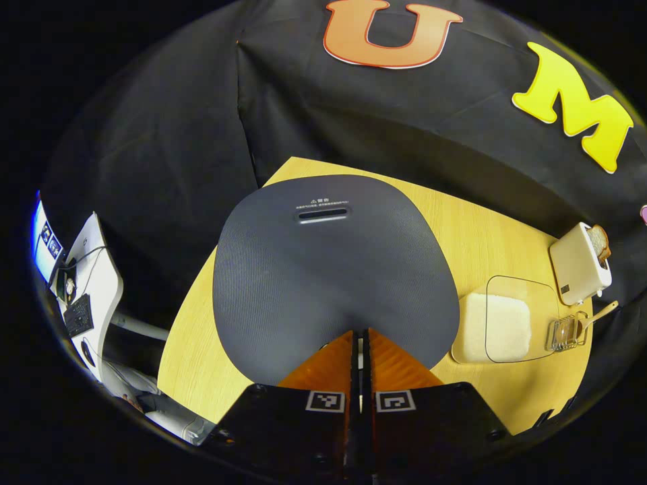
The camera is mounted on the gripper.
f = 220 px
The spot at pixel (380, 226) appears at a camera distance of 167 mm.
In this image, the depth of the spot at pixel (373, 190) is roughly 183 mm.
In the comparison between the spot at pixel (327, 267) and the spot at pixel (337, 197), the closer to the camera is the spot at pixel (327, 267).
The spot at pixel (537, 185) sits deeper in the scene than the spot at pixel (357, 274), by 149 mm.
The range from the camera to the spot at pixel (225, 302) is 145 mm.
A string stretched from the spot at pixel (380, 226) to the spot at pixel (357, 274) would measure 49 mm.
A straight line from the spot at pixel (373, 190) to the spot at pixel (537, 185) would be 480 mm long.
